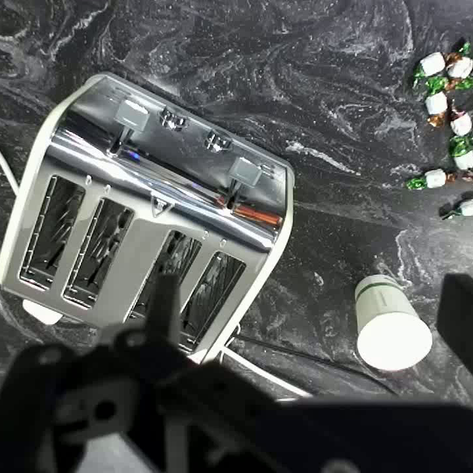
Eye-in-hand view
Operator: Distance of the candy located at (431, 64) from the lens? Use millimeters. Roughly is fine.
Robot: Depth: 531mm.
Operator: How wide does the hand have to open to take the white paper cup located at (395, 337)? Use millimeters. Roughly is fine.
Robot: The white paper cup located at (395, 337): about 81mm.
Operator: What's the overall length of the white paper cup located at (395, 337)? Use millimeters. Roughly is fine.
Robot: Around 120mm long.
